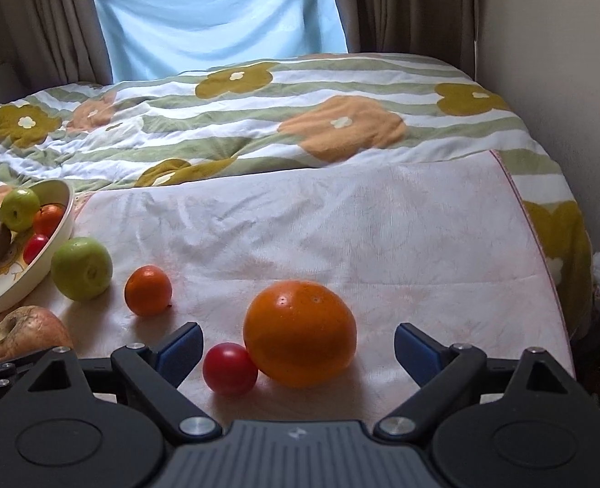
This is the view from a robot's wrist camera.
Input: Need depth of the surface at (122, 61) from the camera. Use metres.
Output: Approx. 1.355 m
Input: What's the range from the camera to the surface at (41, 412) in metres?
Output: Approx. 0.049 m
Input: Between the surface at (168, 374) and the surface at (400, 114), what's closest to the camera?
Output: The surface at (168, 374)
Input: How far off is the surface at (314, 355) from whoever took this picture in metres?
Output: Approx. 0.160 m
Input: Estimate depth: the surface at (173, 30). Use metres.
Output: Approx. 1.264 m
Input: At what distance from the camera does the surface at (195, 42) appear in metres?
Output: Approx. 1.314 m
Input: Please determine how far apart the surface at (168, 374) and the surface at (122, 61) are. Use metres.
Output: Approx. 1.786 m
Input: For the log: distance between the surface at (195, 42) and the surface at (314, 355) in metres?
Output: Approx. 1.587 m
